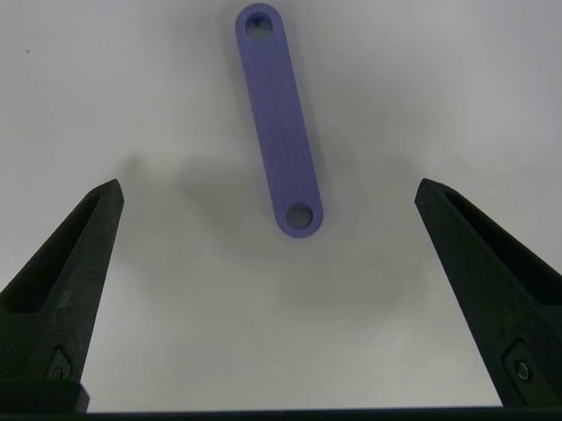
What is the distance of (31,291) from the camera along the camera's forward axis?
0.246 ft

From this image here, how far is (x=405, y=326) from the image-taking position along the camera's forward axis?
6.08 inches

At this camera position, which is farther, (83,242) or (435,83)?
(435,83)

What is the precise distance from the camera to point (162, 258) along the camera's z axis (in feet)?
0.486

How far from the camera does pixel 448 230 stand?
0.109m

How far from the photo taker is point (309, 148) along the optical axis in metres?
0.141

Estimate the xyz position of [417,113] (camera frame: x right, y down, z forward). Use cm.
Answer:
(5.2, -3.8, 15.1)

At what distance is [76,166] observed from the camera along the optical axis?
5.69 inches

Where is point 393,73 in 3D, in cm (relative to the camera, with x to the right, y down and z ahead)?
(4.3, -5.3, 15.0)

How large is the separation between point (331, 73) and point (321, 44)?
0.039 ft

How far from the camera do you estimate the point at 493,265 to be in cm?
9.0

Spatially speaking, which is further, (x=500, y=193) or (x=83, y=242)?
(x=500, y=193)

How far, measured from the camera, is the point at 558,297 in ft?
0.272

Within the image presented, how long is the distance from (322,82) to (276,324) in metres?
0.097

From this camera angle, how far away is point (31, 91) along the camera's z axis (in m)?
0.142

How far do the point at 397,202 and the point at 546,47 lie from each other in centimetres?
8.1

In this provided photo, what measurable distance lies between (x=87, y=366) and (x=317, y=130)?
0.439ft

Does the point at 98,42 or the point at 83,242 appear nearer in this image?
the point at 83,242

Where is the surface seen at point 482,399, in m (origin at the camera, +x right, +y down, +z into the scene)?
(0.079, 0.075, 0.158)

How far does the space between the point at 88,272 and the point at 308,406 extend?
0.107m

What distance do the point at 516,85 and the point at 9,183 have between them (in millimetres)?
205
